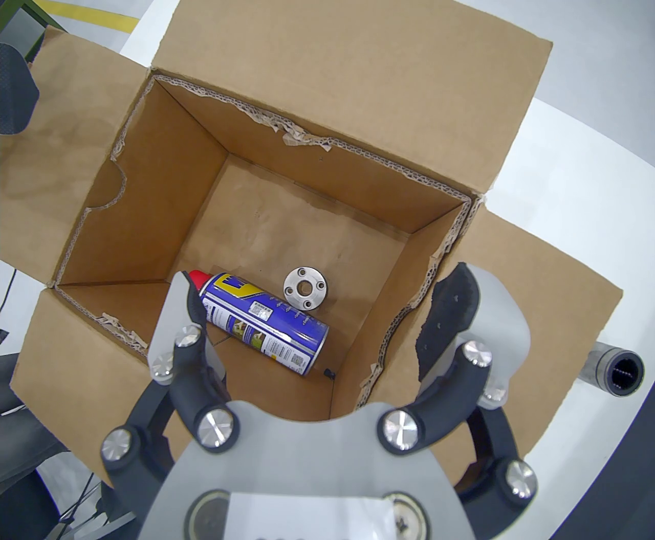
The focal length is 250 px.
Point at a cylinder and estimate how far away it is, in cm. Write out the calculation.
Position in the image: (283, 332)
Edge pixels: (239, 339), (266, 292)
Size in the image = √((266 - 239)² + (339 - 292)²) = 54 px
Real size ≈ 6.2 cm
Depth = focal length · real size / size in the image = 250 · 6.2 / 54 = 28.7 cm
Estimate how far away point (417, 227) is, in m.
0.28
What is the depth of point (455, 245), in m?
0.17
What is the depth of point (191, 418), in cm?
6.3
